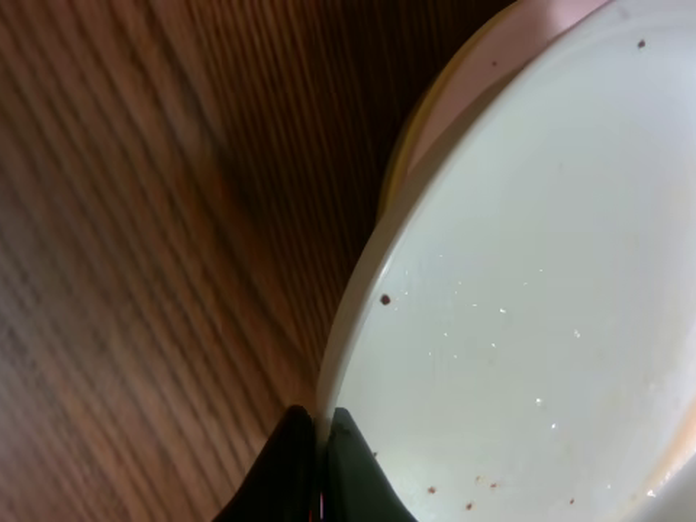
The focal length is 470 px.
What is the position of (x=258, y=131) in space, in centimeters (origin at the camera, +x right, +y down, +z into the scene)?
(-2.9, -4.3, 15.3)

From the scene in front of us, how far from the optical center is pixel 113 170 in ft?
0.448

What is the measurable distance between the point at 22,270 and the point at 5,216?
0.053 feet

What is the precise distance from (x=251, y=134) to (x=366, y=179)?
0.046 meters

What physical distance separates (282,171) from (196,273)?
45 mm

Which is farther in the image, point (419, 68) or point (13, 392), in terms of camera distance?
point (419, 68)

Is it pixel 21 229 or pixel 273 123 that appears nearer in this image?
pixel 21 229

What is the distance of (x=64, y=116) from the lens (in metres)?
0.128

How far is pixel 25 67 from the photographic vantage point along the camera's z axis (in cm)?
12.1

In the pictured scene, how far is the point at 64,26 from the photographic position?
123 millimetres

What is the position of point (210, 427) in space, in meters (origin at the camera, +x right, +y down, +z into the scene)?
(-0.051, 0.061, 0.170)

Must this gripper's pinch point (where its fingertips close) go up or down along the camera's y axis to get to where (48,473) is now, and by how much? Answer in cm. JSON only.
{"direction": "down", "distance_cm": 3.6}

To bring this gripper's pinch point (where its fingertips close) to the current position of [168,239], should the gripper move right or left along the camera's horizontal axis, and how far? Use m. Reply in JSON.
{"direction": "left", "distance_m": 0.050}

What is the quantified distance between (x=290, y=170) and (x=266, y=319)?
0.178ft

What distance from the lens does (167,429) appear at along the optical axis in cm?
16.3

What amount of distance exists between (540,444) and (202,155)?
0.431ft

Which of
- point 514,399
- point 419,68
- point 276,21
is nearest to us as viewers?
point 514,399

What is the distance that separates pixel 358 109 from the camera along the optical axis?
6.60 inches

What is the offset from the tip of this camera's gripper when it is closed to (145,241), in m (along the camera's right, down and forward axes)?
(-0.057, -0.040, 0.050)

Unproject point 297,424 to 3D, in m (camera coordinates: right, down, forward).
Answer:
(-0.009, 0.029, 0.082)

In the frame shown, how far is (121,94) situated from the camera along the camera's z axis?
0.133 meters

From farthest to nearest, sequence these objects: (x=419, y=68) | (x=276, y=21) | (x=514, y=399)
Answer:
(x=419, y=68) > (x=276, y=21) > (x=514, y=399)

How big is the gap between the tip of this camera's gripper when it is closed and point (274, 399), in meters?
0.089

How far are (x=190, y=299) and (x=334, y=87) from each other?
87mm

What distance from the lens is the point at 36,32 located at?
0.395ft

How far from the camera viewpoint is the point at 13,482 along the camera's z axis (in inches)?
5.65
